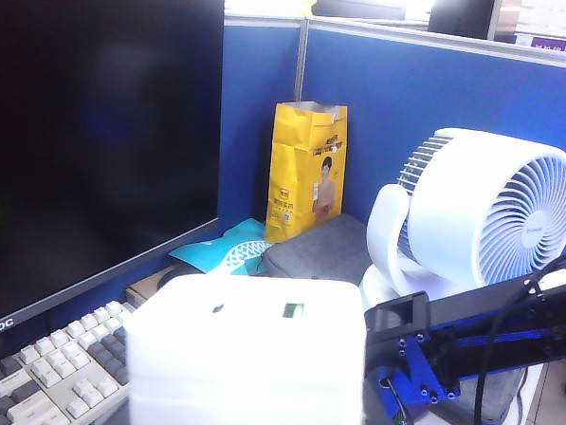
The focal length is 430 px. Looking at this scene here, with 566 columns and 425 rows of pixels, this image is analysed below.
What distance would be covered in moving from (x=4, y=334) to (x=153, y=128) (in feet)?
1.08

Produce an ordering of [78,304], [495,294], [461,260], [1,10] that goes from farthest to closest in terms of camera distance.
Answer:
[78,304], [461,260], [1,10], [495,294]

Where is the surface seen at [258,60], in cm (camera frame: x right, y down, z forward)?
(-4.5, -27.8, 79.0)

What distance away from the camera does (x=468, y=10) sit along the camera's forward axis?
792mm

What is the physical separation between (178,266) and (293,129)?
0.32m

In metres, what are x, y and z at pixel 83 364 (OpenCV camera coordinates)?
(-0.253, 0.194, 0.556)

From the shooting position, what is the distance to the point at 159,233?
56.3cm

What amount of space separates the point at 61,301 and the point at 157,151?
0.644 feet

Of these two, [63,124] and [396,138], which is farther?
[396,138]

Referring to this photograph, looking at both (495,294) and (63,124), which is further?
(63,124)

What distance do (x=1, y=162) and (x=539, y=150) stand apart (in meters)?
0.53

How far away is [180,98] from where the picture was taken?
0.51 m

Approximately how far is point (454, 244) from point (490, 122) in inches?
12.86

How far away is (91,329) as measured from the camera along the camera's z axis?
600 mm

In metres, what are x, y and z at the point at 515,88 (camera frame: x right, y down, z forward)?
(0.363, -0.193, 0.668)

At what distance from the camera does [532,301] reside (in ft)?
0.89

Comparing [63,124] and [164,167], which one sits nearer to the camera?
[63,124]

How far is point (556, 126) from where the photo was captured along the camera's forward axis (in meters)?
0.65

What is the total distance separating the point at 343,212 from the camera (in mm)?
936

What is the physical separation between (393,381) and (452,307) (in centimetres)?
6.8

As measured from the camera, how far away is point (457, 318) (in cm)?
28.6

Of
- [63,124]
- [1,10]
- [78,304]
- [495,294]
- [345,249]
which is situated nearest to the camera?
[495,294]

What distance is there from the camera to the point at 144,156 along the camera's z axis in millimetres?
496
